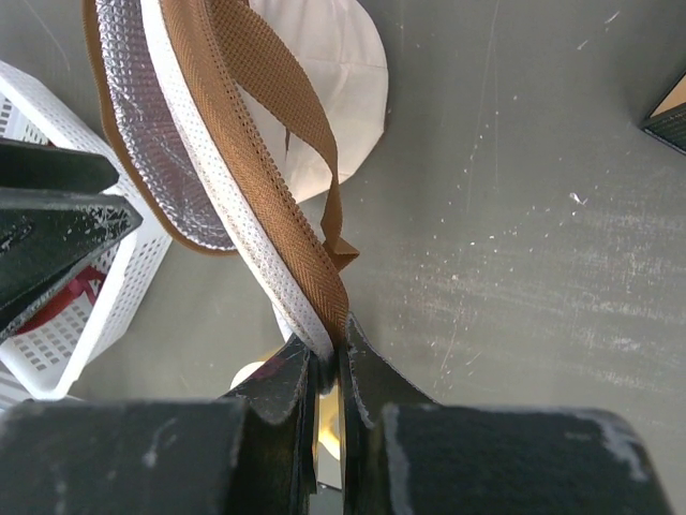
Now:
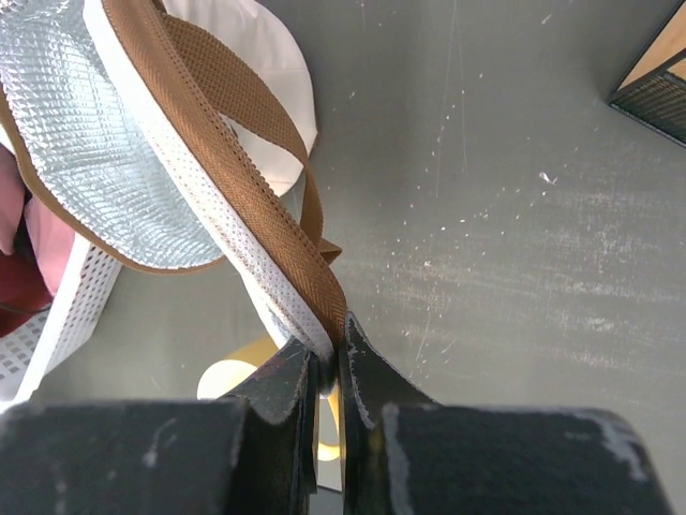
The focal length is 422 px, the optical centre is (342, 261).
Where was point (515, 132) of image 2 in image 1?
[547, 153]
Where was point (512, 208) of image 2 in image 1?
[542, 227]
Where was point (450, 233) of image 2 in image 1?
[479, 248]
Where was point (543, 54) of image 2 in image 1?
[578, 79]
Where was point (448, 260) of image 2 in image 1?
[476, 274]
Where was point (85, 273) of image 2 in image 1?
[127, 272]
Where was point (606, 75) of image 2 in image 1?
[640, 101]
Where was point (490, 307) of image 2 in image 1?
[516, 322]
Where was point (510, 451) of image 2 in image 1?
on the gripper
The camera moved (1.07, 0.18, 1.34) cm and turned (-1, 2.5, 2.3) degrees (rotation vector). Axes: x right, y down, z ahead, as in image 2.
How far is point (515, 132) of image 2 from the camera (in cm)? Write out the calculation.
Same point in image 1: (547, 153)
Lens distortion: small
Without the rotation = (547, 153) rotated by (1, -2.5, -2.3) degrees = (521, 140)
Shift in y = 140 - 132 = 8 px, too small to triangulate
Depth by eye ≈ 30.3 cm
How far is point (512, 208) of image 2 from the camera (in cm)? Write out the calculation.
Same point in image 1: (542, 227)
Lens distortion: small
Without the rotation = (542, 227) rotated by (1, -2.5, -2.3) degrees = (519, 213)
Shift in x = 519 - 512 = 7 px, too small to triangulate
Depth by eye ≈ 31.4 cm
